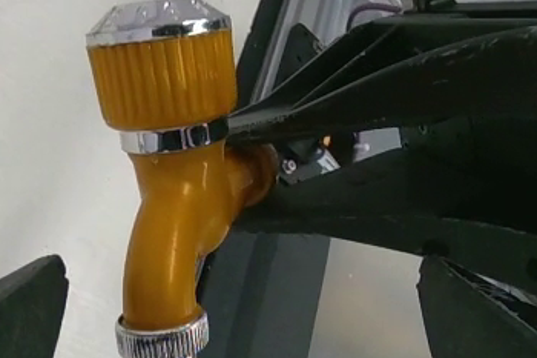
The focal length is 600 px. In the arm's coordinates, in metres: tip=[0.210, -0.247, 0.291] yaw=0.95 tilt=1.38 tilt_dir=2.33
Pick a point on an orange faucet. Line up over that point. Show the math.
Orange faucet: pixel (171, 208)
Where the gripper would land: (204, 280)
Error right in the picture ≈ -0.013 m
Error up in the picture ≈ 0.017 m
Picture right, in the arm's axes = (cos(yaw), sin(yaw)) = (cos(0.95), sin(0.95)) = (0.582, 0.813)
Picture up, in the arm's axes = (-sin(yaw), cos(yaw)) = (-0.813, 0.582)
Move = error right · picture right + error up · picture up = -0.013 · (0.582, 0.813) + 0.017 · (-0.813, 0.582) = (-0.021, -0.001) m
Target = tip + move = (0.210, -0.247) + (-0.021, -0.001) = (0.189, -0.248) m
Distance to move = √((-0.021)² + (-0.001)²) = 0.021 m
Lined up before moving (within 0.02 m)? 0.021 ≥ 0.02, so no
